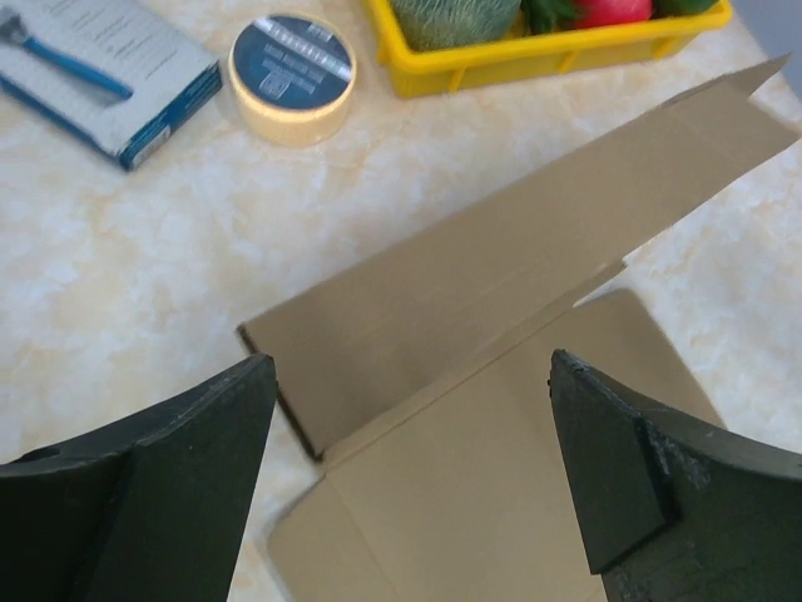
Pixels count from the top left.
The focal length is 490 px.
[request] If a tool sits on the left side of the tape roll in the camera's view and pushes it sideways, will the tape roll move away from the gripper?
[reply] No
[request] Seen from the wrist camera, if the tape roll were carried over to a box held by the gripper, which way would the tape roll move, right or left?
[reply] Right
